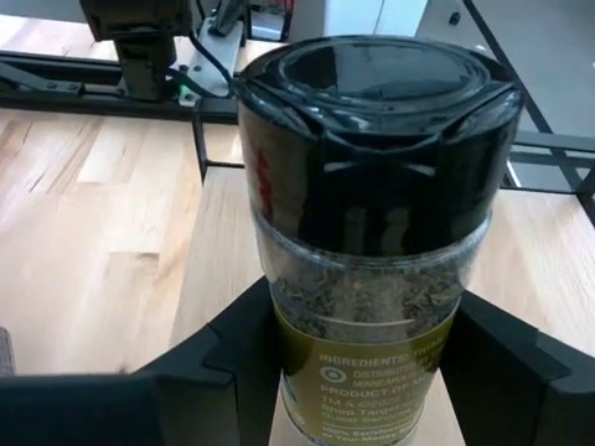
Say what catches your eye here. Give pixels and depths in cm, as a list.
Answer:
- small dark-lidded jar [366,212]: 5.4 cm

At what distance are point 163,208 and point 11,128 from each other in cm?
19.0

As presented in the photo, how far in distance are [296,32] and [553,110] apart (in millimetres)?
1312

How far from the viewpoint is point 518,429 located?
2.49 inches

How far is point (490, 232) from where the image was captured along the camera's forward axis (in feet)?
0.616

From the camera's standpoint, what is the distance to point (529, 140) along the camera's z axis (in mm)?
186

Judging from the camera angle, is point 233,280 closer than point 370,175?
No

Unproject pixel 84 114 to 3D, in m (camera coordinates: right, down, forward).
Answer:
(-0.223, -0.114, 0.438)

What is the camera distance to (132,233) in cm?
34.9

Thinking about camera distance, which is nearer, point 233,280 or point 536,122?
point 233,280

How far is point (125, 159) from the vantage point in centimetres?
40.2

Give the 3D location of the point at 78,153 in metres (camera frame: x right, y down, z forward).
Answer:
(-0.211, -0.068, 0.402)

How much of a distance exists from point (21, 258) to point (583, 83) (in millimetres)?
2532

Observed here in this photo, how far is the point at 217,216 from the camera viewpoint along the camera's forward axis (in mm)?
181

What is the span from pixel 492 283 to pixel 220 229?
0.396 ft

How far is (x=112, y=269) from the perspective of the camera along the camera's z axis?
326 mm

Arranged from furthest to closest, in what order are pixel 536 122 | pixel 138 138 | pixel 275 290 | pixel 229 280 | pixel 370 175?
pixel 536 122, pixel 138 138, pixel 229 280, pixel 275 290, pixel 370 175

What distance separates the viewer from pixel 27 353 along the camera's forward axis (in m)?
0.281
